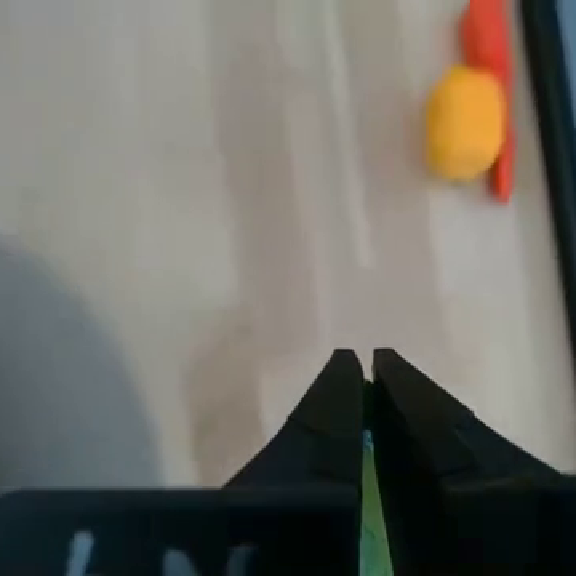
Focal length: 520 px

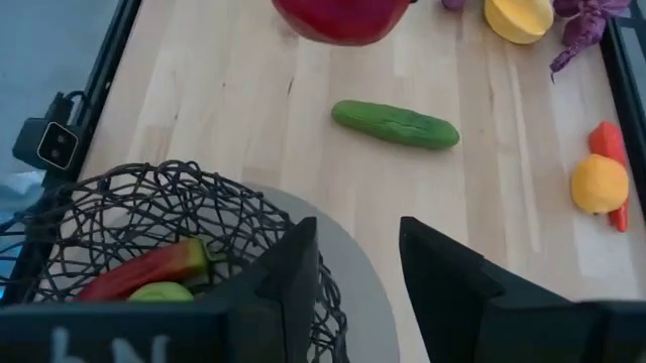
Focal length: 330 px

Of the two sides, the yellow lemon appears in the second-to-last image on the right.
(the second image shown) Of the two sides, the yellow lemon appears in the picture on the right.
